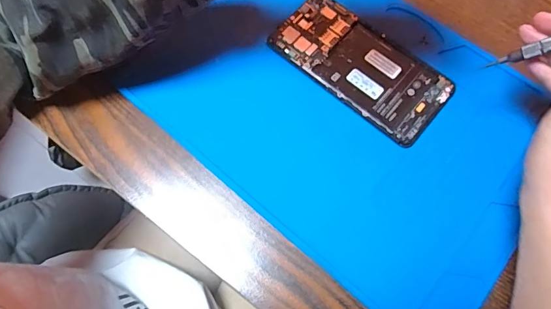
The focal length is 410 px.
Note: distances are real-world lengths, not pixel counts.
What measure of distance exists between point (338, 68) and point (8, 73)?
0.252 metres

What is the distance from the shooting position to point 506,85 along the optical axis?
336mm

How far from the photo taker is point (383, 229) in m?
0.313

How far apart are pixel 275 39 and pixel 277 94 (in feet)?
0.167

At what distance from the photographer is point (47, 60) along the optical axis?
283 millimetres

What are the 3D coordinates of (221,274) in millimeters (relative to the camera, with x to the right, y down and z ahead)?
(-38, 85, 298)

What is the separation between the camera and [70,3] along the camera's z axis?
0.257 m

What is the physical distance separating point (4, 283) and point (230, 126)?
0.664 feet

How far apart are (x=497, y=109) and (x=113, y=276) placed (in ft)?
1.470

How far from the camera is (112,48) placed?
0.939ft

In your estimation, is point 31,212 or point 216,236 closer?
point 216,236

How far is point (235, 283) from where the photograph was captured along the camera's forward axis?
29.6cm

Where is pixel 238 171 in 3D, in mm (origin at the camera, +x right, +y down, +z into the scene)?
(-29, 13, 332)

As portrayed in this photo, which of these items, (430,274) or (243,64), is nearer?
(430,274)

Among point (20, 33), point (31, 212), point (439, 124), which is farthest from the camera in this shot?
point (31, 212)

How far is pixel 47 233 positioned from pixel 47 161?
617 millimetres

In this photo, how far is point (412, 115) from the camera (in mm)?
328

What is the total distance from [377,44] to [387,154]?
99 mm

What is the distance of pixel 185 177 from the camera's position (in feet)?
1.047

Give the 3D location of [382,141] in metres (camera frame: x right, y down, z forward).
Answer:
(0.085, -0.011, 0.324)

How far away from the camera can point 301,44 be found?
345 millimetres

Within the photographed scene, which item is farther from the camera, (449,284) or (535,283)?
(449,284)

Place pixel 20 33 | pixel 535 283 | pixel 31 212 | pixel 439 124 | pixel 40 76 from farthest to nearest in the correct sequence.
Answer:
pixel 31 212, pixel 439 124, pixel 40 76, pixel 20 33, pixel 535 283
